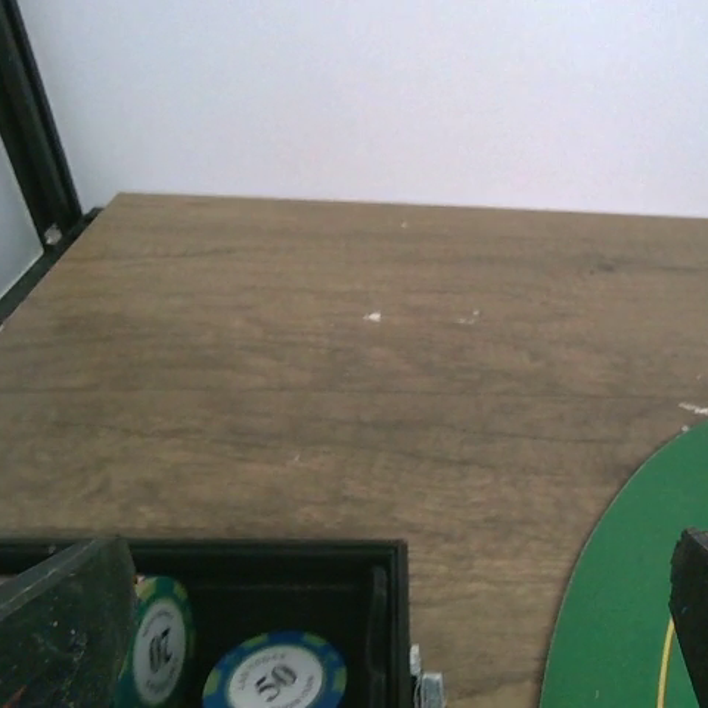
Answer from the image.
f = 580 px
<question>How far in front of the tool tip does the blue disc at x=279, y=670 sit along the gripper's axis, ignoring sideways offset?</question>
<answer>The gripper's remaining advance to be level with the blue disc at x=279, y=670 is 3.9 centimeters.</answer>
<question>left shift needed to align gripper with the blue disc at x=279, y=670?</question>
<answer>Yes</answer>
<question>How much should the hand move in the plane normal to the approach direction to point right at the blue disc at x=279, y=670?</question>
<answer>The sideways and vertical offset from the gripper's axis to the blue disc at x=279, y=670 is 3.4 centimeters left and 7.7 centimeters down.</answer>
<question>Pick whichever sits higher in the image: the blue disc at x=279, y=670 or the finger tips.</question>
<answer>The finger tips are higher in the image.</answer>
